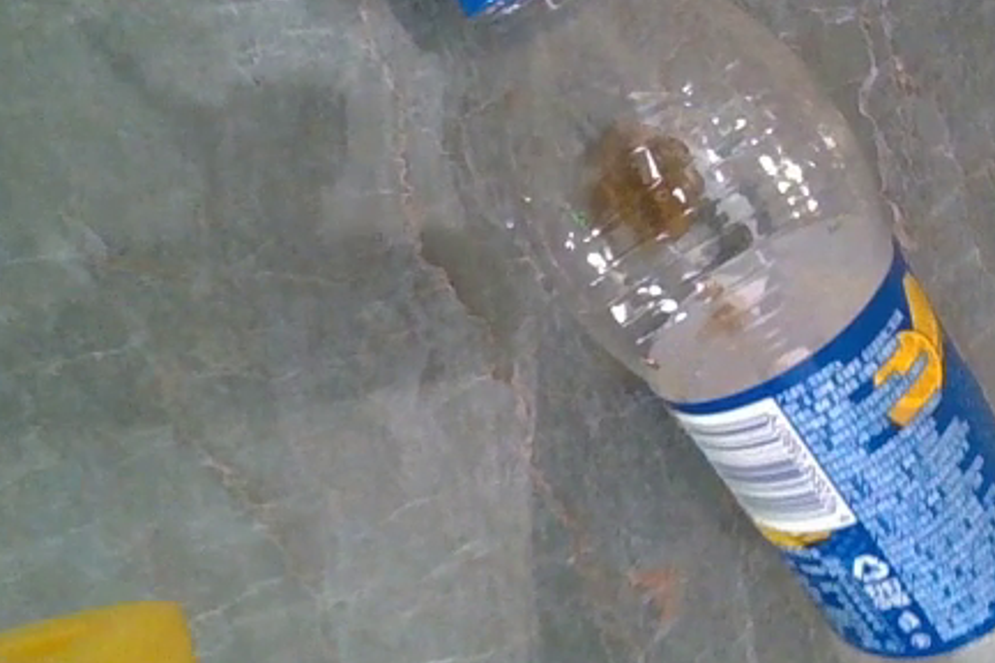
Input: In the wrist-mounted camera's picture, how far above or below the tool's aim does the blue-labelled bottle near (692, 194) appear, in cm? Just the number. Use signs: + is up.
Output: 1.8
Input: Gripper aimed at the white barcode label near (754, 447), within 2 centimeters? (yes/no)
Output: no
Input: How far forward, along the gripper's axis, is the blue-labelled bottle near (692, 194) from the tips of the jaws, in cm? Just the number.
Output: 8.0
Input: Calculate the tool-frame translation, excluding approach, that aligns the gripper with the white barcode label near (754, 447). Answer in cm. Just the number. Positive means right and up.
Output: (2.2, -2.8)
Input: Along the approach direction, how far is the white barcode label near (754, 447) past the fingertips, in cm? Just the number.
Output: 7.1
